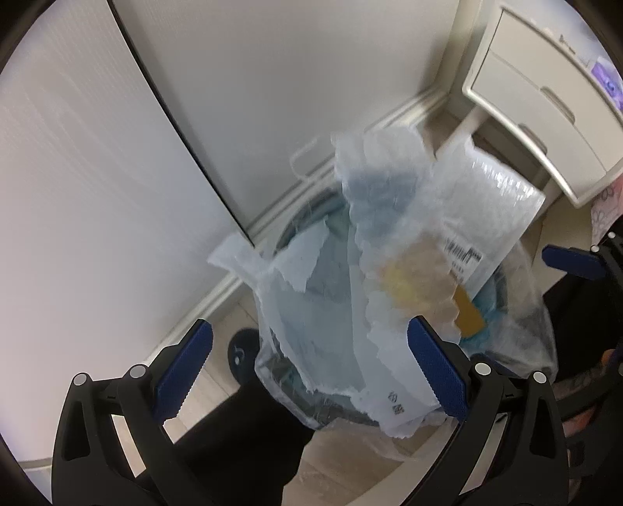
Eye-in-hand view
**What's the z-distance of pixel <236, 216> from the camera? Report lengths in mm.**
That's 393 millimeters.

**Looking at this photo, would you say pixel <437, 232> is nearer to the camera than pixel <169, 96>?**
No

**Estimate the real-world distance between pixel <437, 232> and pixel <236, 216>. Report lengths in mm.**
It's about 311 millimeters.

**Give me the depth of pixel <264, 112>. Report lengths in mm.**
Close to 260 millimeters.

